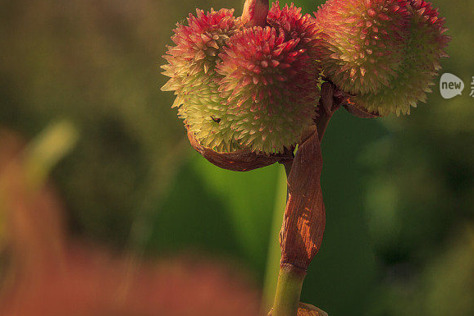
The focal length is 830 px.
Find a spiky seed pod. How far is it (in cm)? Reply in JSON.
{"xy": [201, 76], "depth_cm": 17.7}
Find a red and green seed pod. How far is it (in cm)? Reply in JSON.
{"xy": [246, 73], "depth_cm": 17.2}
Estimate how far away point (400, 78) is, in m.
0.185
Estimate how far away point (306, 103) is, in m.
0.177
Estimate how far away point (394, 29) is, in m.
0.179
